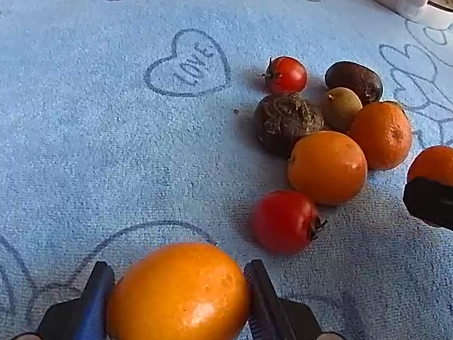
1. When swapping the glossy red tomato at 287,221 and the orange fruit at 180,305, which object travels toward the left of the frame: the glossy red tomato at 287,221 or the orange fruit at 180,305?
the glossy red tomato
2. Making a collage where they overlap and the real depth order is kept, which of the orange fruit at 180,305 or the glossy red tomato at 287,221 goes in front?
the orange fruit
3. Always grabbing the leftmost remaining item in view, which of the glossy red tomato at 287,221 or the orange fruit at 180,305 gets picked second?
the glossy red tomato
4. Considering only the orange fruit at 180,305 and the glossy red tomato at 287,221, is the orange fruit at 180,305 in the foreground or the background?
the foreground
